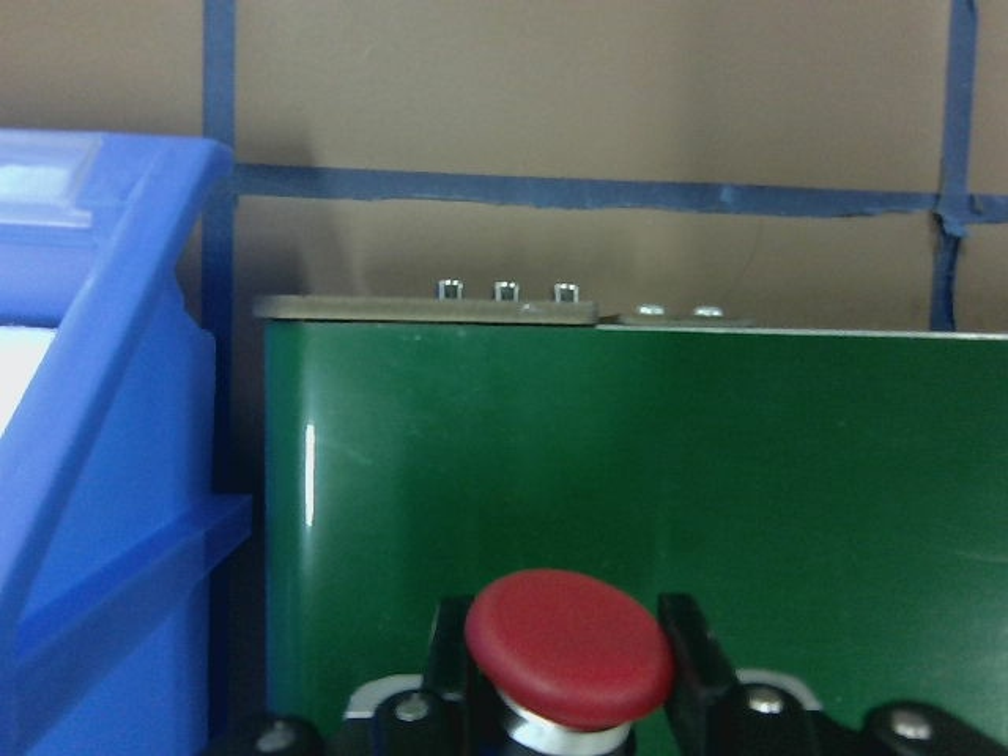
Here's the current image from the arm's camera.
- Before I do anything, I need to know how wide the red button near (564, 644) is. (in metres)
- about 0.039 m
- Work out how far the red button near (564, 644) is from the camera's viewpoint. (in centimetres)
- about 13.2 cm
